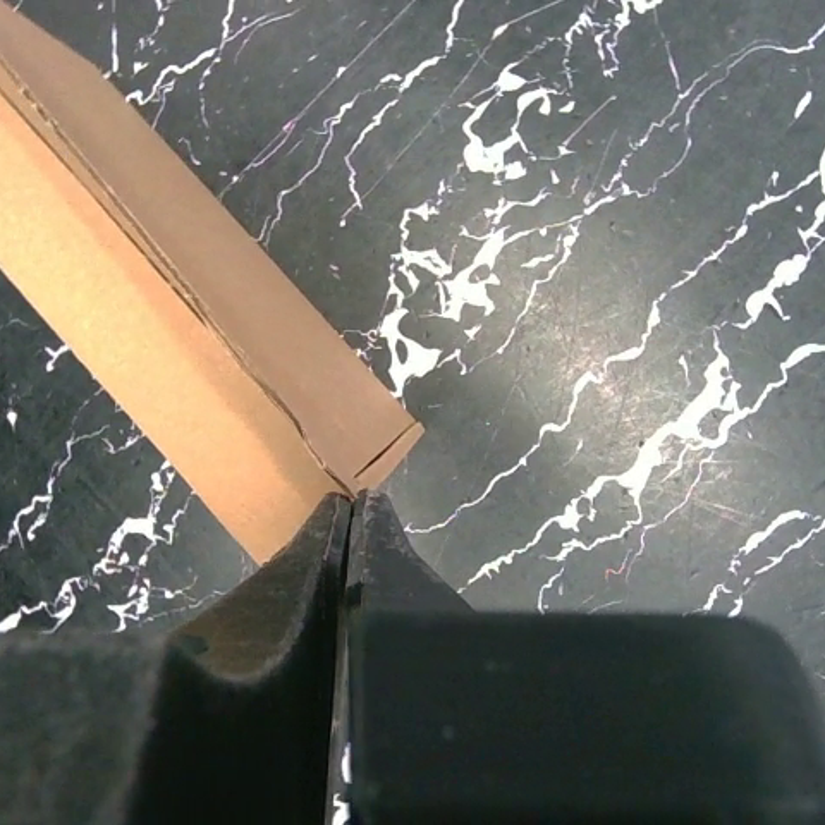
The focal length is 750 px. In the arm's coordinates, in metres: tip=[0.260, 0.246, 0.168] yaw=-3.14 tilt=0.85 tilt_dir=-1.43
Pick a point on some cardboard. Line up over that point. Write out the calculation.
Cardboard: at (188, 325)
Where the gripper would land: (421, 451)
Offset right in the picture ~ -0.041 m
Offset up in the picture ~ 0.039 m
Picture right, in the arm's axes = (cos(yaw), sin(yaw)) = (cos(-3.14), sin(-3.14)) = (-1.000, -0.002)
Picture up, in the arm's axes = (-sin(yaw), cos(yaw)) = (0.002, -1.000)
Move = offset right * picture right + offset up * picture up = -0.041 * (-1.000, -0.002) + 0.039 * (0.002, -1.000) = (0.041, -0.039) m
New position = tip + move = (0.260, 0.246) + (0.041, -0.039) = (0.301, 0.207) m
Length of the move = sqrt(0.041**2 + (-0.039)**2) = 0.057 m
Lined up to begin with (within 0.02 m)? 0.057 >= 0.02, so no
